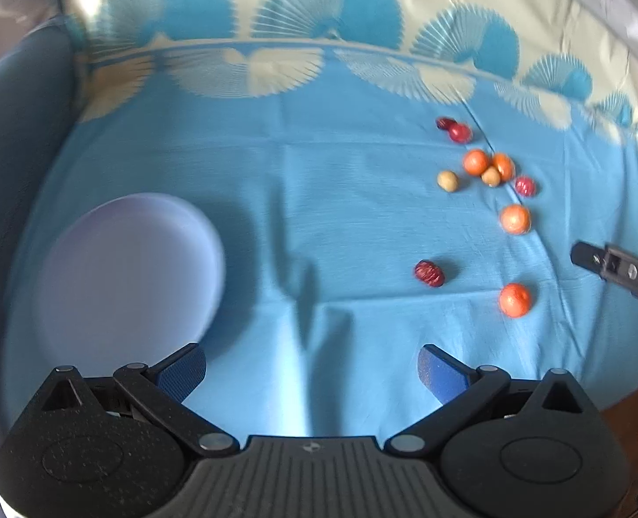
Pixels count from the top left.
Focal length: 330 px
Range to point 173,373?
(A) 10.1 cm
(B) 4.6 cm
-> (A)
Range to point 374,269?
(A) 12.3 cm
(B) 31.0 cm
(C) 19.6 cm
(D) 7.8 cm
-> (B)
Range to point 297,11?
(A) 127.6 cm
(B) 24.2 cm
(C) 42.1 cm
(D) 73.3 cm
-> (C)
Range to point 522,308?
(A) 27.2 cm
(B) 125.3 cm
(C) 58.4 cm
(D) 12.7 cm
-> (A)
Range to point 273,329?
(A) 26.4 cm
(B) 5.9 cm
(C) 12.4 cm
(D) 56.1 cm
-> (A)
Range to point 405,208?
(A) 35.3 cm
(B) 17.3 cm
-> (A)
